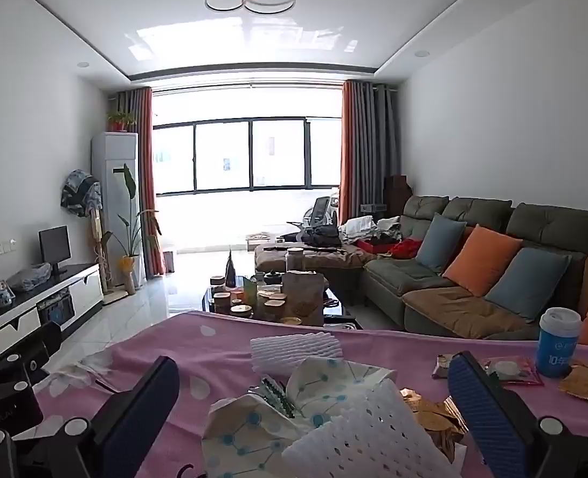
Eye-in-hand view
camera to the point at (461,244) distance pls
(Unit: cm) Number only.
195.9
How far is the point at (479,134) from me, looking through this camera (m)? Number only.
2.199
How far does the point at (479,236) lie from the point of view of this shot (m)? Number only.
1.700
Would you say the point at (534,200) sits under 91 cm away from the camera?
No.
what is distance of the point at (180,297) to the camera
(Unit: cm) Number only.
300.6
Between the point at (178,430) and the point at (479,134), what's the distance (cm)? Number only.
267.6
